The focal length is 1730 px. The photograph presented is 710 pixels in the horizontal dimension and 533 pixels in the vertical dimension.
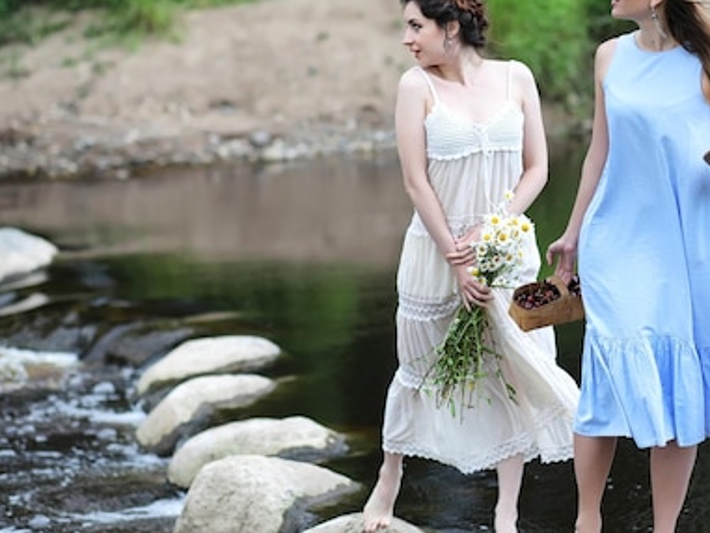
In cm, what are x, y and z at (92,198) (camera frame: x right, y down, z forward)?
(-229, -59, 1519)

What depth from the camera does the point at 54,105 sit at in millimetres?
17010

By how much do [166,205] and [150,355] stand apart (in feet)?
16.2

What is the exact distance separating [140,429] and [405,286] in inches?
116

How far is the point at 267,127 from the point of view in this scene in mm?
17141

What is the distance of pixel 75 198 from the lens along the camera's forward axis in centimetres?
1523

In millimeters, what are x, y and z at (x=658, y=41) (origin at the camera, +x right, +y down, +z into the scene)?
(878, -649, 4950)

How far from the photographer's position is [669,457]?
198 inches

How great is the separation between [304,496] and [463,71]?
1904 millimetres

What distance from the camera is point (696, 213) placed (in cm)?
491

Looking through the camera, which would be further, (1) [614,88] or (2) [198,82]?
(2) [198,82]

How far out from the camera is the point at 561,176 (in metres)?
14.8

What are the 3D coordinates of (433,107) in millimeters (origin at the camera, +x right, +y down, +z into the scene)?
(250, -509, 5510)

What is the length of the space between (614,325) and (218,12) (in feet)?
45.1

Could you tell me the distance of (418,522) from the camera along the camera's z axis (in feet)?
21.0

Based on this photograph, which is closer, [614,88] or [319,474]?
[614,88]

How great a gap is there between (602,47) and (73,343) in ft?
19.4

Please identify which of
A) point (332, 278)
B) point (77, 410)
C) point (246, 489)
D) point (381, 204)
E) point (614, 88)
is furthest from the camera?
point (381, 204)

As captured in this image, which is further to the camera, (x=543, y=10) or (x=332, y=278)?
(x=543, y=10)

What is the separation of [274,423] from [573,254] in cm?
264

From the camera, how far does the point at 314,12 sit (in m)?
18.2

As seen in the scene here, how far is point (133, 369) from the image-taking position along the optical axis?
9.71 m

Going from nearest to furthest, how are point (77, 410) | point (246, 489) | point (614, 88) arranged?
point (614, 88), point (246, 489), point (77, 410)
